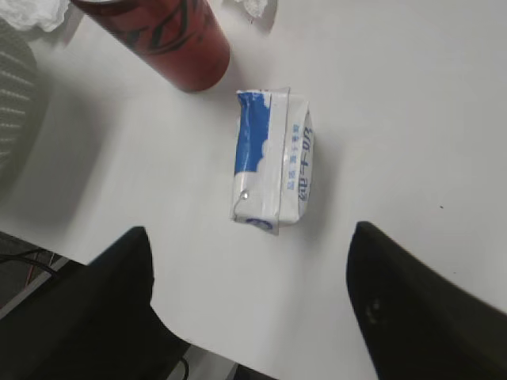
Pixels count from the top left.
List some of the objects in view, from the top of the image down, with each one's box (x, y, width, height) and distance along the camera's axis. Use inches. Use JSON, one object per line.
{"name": "red soda can", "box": [71, 0, 159, 92], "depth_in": 8.5}
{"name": "gray plastic basket", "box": [0, 18, 37, 160], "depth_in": 9.8}
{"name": "blue white milk carton", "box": [231, 90, 83, 144], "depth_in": 7.3}

